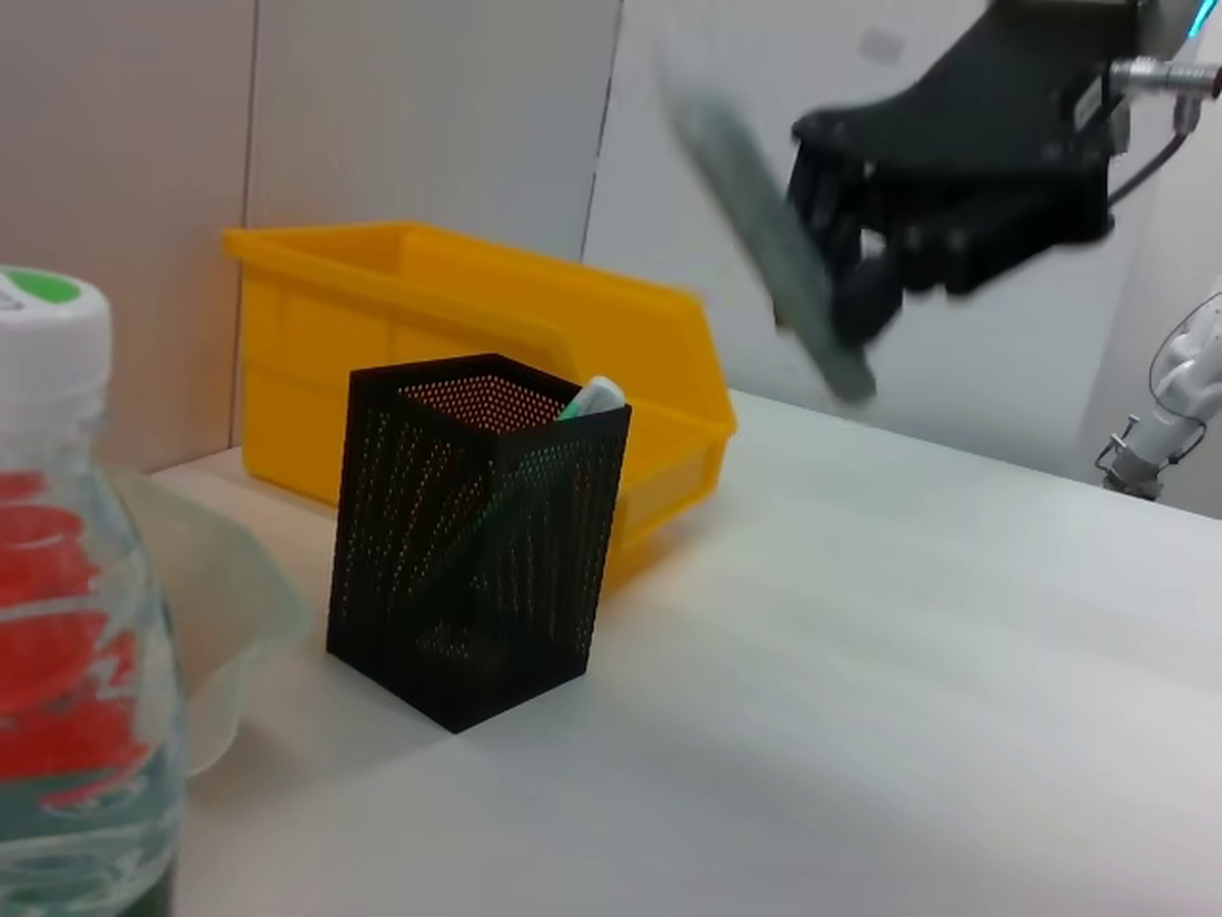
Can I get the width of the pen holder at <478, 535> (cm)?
Approximately 10 centimeters
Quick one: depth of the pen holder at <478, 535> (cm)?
Approximately 37 centimeters
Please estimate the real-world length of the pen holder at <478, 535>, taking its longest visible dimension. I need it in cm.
Approximately 14 centimeters
